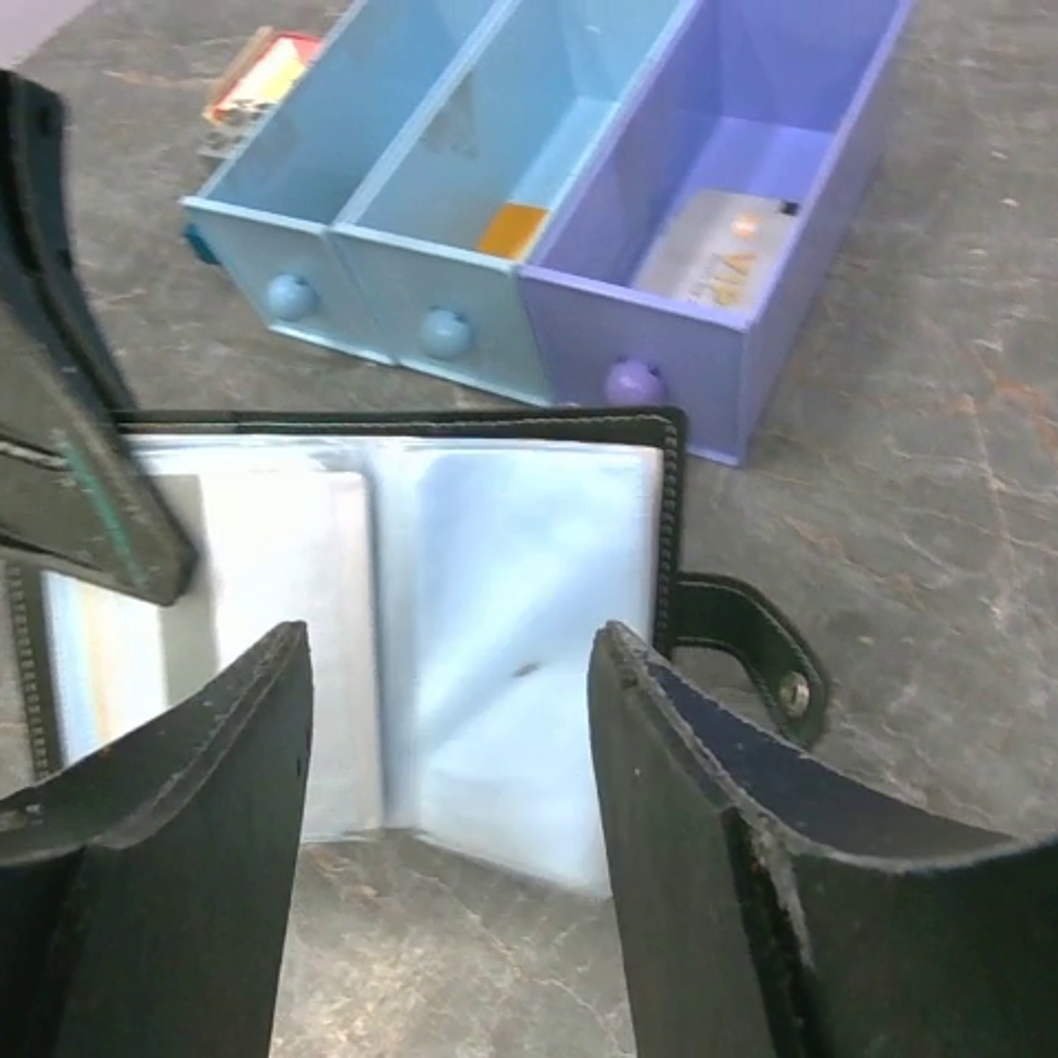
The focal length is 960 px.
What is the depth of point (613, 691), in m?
0.127
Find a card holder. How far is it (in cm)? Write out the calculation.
Position in the image: (461, 534)
Endpoints: (418, 417), (418, 832)
Apparent size = 832 - 417 = 415 px
Actual size ≈ 9.6 cm
Distance = focal length · actual size / apparent size = 960 · 9.6 / 415 = 22.2 cm
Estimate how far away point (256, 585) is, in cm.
21.0
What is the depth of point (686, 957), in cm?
8.8
